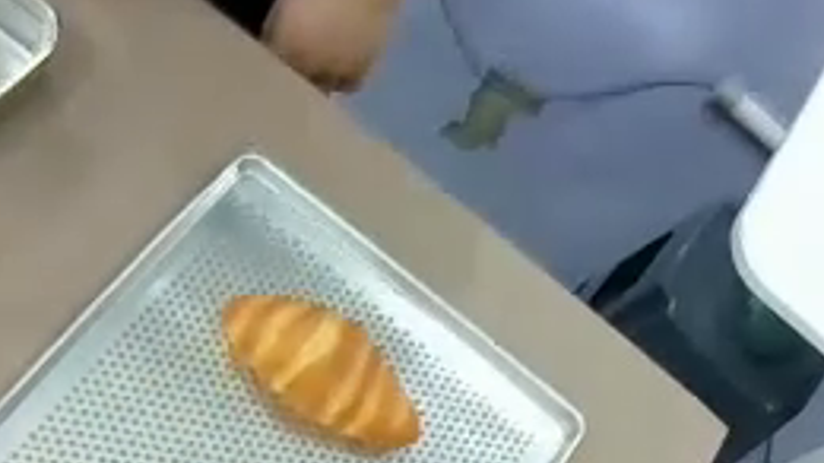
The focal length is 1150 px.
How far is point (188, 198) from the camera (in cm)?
76.8
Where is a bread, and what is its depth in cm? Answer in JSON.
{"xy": [299, 347], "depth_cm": 70.7}
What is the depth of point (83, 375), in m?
0.704
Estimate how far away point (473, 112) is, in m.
1.986
